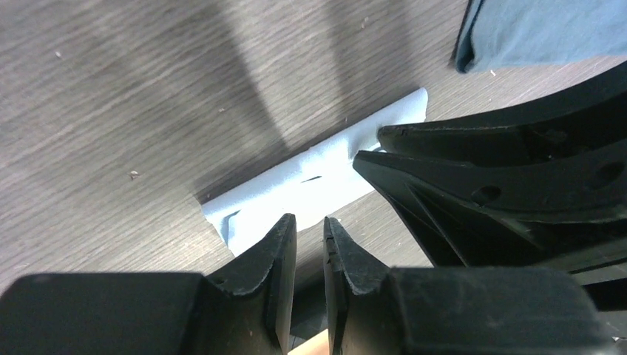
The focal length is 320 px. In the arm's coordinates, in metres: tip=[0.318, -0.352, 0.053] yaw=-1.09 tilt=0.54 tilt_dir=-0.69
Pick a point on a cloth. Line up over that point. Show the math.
Cloth: pixel (314, 183)
Spot straight below the gripper: (283, 185)
Error right in the image: about 0.019 m
Error up in the image: about -0.007 m
Image right, in the arm's axes = (cos(yaw), sin(yaw)) = (cos(-1.09), sin(-1.09)) = (0.462, -0.887)
Image up, in the arm's axes = (-sin(yaw), cos(yaw)) = (0.887, 0.462)
Move = error right * image right + error up * image up = 0.019 * (0.462, -0.887) + (-0.007) * (0.887, 0.462) = (0.003, -0.020) m
Goal = tip + move = (0.318, -0.352) + (0.003, -0.020) = (0.321, -0.372) m
Length of the move = sqrt(0.003^2 + (-0.020)^2) = 0.02022 m
Lined up to begin with (within 0.02 m)? 0.02022 >= 0.02, so no
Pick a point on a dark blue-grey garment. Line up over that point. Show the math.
Dark blue-grey garment: pixel (519, 32)
Spot straight below the gripper: (283, 185)
Error right in the image: about 0.152 m
Error up in the image: about 0.058 m
Image right, in the arm's axes = (cos(yaw), sin(yaw)) = (cos(-1.09), sin(-1.09)) = (0.462, -0.887)
Image up, in the arm's axes = (-sin(yaw), cos(yaw)) = (0.887, 0.462)
Move = error right * image right + error up * image up = 0.152 * (0.462, -0.887) + 0.058 * (0.887, 0.462) = (0.122, -0.108) m
Goal = tip + move = (0.318, -0.352) + (0.122, -0.108) = (0.440, -0.460) m
Length of the move = sqrt(0.122^2 + (-0.108)^2) = 0.163 m
Lined up to begin with (within 0.02 m)? 0.163 >= 0.02, so no
